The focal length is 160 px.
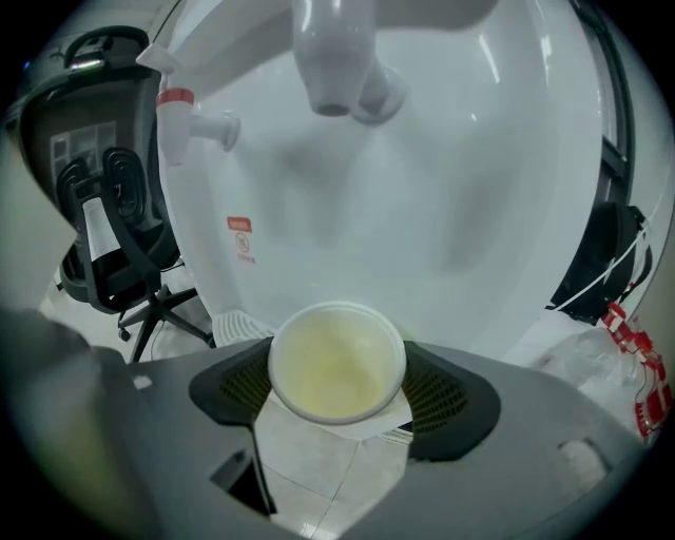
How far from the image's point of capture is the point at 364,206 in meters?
0.083

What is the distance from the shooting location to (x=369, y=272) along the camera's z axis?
98 millimetres

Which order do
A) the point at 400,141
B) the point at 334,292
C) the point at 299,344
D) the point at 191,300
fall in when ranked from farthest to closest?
1. the point at 191,300
2. the point at 334,292
3. the point at 299,344
4. the point at 400,141

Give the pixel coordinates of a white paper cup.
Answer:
(339,362)

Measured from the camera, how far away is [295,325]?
8.8cm

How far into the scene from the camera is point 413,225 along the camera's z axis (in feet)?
0.254

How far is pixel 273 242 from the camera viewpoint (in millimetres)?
118

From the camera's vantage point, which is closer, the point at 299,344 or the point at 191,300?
the point at 299,344

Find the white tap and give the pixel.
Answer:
(333,62)

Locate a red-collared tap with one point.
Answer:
[191, 122]

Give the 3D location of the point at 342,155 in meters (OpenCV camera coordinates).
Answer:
(0.003, -0.060, 0.075)

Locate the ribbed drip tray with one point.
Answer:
[240, 322]

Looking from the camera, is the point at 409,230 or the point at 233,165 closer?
the point at 409,230

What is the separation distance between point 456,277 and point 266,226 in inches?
5.26

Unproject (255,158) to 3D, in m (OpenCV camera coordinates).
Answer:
(-0.058, -0.076, 0.092)

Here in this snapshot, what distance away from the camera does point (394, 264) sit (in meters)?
0.090

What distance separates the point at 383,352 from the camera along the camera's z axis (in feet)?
0.250

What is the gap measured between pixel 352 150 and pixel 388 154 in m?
0.019

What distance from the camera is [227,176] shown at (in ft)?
0.348

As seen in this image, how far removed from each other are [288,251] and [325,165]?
66mm
